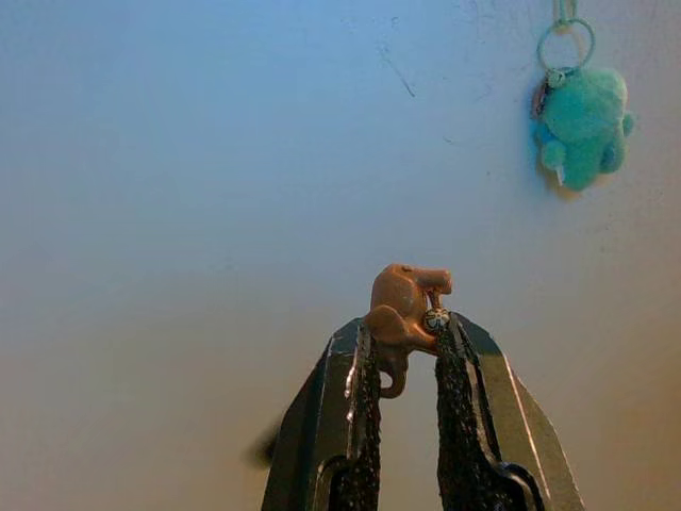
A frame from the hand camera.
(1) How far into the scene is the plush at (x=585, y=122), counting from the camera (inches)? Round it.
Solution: 12 inches
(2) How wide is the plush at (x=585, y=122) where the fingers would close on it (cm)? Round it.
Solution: 7 centimeters
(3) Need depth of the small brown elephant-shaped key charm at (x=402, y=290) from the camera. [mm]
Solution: 110 millimeters
